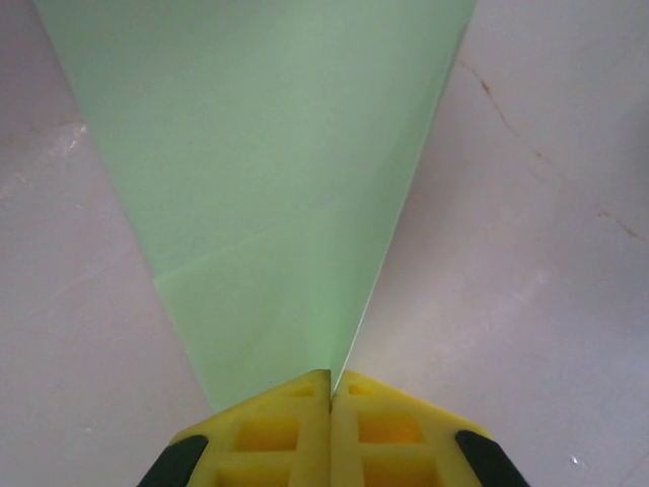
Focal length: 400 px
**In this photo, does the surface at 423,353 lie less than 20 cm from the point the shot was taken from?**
Yes.

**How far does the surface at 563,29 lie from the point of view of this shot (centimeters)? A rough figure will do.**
About 11 cm.

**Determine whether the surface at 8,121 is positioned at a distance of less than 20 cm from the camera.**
Yes.

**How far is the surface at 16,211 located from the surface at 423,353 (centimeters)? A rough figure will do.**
About 11 cm.

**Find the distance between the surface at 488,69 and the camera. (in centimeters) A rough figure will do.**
About 11 cm.

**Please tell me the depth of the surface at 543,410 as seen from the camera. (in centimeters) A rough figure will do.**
About 11 cm.

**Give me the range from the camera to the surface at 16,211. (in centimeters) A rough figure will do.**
About 10 cm.

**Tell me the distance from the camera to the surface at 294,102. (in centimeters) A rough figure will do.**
About 10 cm.

